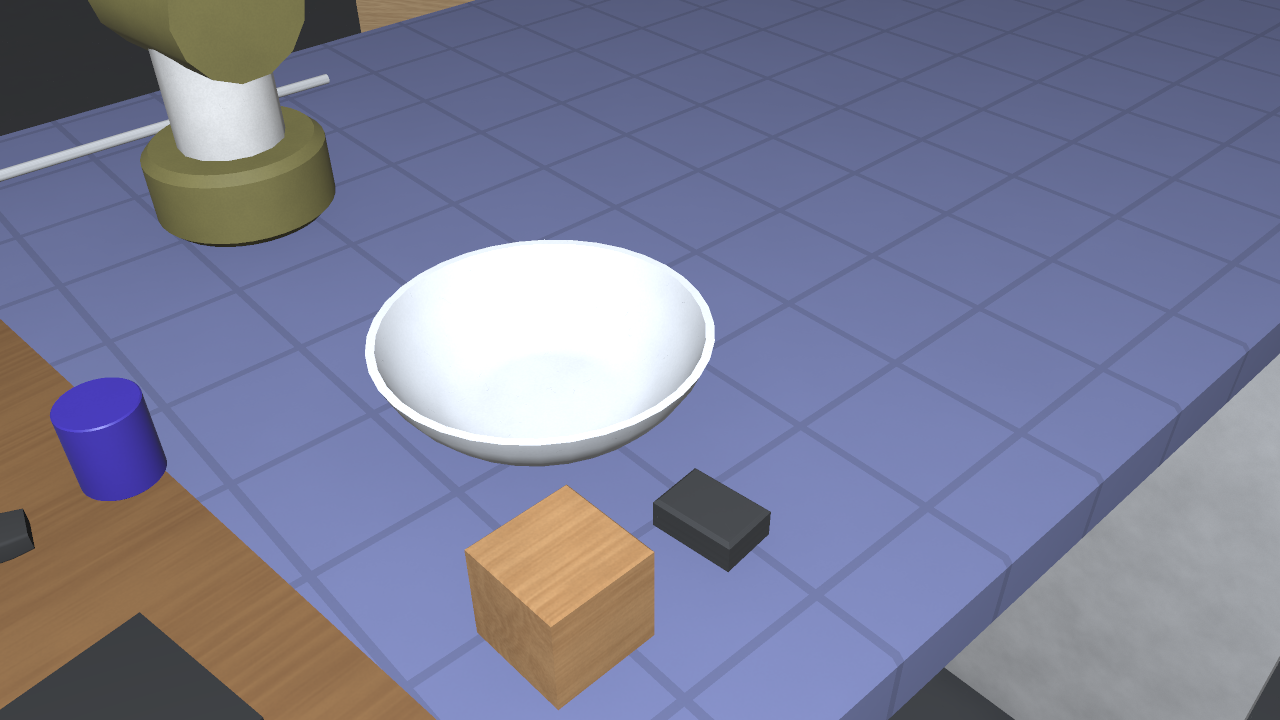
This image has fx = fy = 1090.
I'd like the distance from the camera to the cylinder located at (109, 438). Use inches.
13.2 inches.

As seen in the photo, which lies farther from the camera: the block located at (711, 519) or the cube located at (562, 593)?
The block.

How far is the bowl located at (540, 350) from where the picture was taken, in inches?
16.0 inches.

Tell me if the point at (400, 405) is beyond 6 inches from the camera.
Yes.

